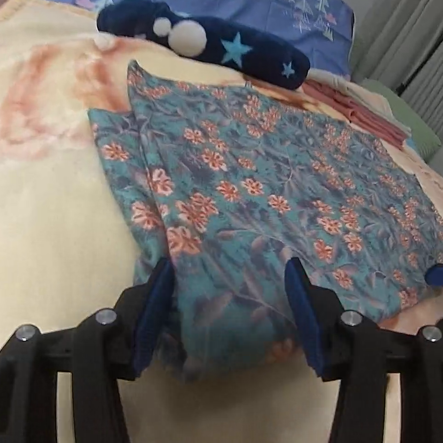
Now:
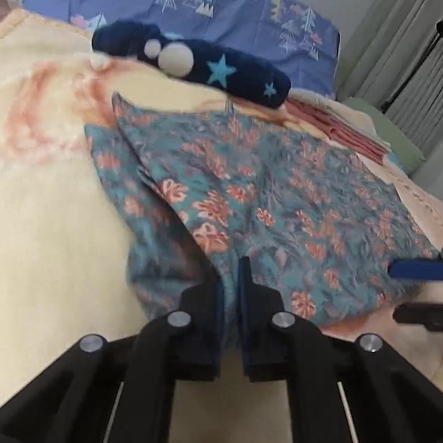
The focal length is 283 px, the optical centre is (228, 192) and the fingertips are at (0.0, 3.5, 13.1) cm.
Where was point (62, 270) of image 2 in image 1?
[57, 275]
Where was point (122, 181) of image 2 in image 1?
[132, 177]
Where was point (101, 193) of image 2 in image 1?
[103, 187]
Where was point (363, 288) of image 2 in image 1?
[382, 286]
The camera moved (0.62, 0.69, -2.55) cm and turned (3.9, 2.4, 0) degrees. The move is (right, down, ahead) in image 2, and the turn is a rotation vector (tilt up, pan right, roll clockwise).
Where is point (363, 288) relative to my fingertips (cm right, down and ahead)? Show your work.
In image 1: (382, 286)
Lens distortion: too large to triangulate
Estimated depth ≈ 22.2 cm
Right of the camera ≈ 12.2 cm
Down from the camera ≈ 8.6 cm
From the fingertips = (right, down, depth) - fingertips = (12.2, 8.6, 22.2) - (0.0, 3.5, 13.1) = (12.2, 5.1, 9.1) cm
Between the fingers? no
